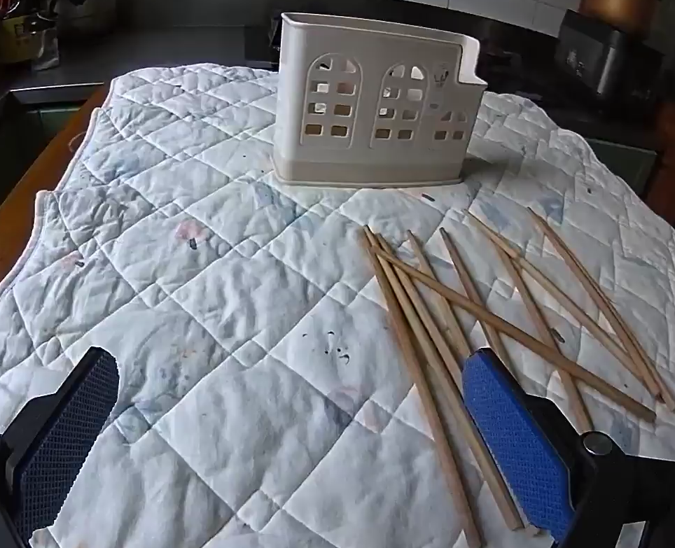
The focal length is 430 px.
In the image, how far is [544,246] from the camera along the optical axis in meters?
0.372

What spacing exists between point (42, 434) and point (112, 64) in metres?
0.831

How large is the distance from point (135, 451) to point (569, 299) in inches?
12.51

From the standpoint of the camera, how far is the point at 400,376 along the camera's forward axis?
24.4cm

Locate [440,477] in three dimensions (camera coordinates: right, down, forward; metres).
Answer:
(0.054, 0.104, 0.198)

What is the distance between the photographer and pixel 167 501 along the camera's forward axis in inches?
6.58

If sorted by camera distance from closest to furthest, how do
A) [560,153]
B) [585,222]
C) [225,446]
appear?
1. [225,446]
2. [585,222]
3. [560,153]

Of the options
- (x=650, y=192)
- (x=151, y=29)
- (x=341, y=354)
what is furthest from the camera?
(x=650, y=192)

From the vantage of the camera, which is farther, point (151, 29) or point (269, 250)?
point (151, 29)

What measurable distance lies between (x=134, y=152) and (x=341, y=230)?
0.230 meters

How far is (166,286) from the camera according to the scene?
0.267 metres

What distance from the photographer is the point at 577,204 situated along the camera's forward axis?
17.60 inches

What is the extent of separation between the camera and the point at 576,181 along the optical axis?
49.8cm

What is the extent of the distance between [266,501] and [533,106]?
804 millimetres

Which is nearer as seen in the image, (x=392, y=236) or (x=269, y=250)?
(x=269, y=250)

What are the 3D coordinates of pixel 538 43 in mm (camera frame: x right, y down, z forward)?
(702, -746, 1193)

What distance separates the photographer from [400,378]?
24.2cm

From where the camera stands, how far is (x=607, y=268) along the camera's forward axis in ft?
1.186

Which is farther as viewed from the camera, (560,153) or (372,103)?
(560,153)

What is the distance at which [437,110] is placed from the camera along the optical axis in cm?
36.5

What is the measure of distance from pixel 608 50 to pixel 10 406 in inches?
49.68

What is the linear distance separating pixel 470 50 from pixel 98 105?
1.570 feet

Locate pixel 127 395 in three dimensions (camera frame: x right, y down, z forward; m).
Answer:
(-0.109, 0.067, 0.204)
